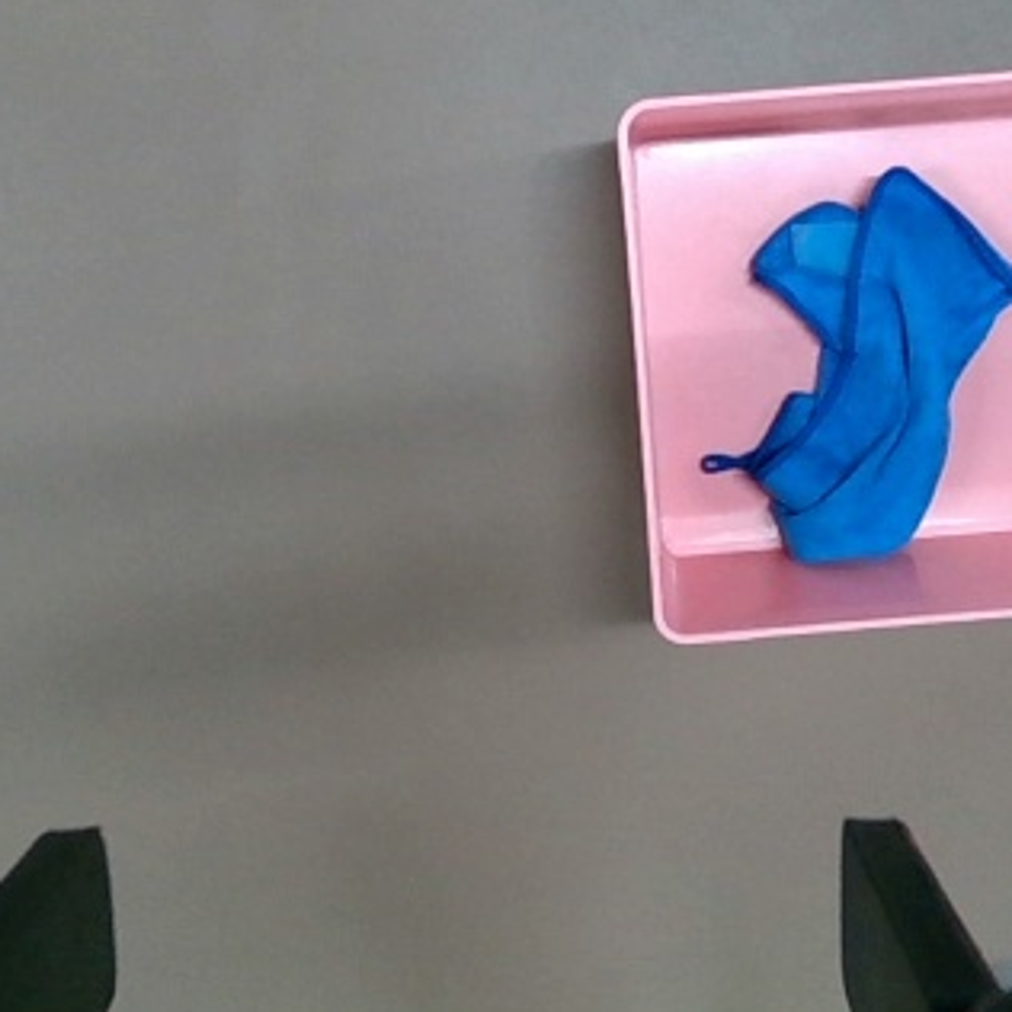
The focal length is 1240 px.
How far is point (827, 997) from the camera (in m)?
0.70
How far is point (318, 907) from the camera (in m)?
0.69
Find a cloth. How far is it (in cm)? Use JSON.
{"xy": [904, 293], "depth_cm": 60.6}
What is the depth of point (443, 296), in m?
0.63
